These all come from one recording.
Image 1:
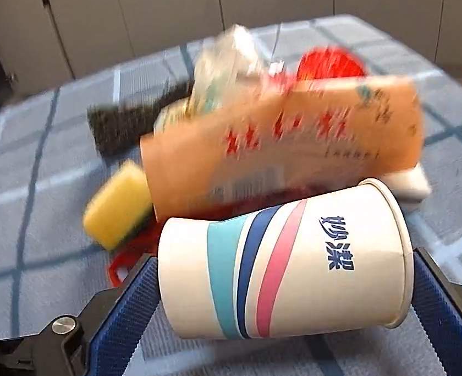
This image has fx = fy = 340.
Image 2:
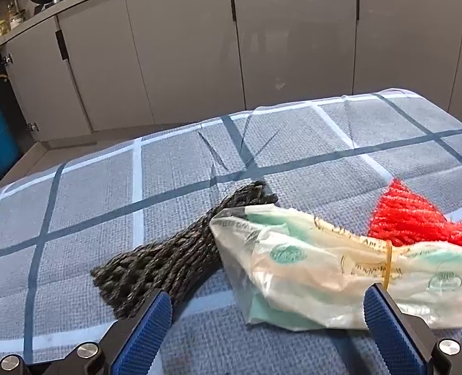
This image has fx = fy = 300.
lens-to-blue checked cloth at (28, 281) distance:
198 mm.
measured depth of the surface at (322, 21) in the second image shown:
883 mm.
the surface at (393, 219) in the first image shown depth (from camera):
106 mm.
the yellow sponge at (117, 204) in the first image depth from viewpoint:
203 mm.
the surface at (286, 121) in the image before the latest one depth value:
174 mm.
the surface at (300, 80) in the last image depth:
1052 mm.
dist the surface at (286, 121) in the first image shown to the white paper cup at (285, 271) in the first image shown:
93 mm.
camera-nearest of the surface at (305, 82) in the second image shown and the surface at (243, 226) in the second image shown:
The surface at (243, 226) in the second image shown.
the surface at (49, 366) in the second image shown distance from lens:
66 mm.
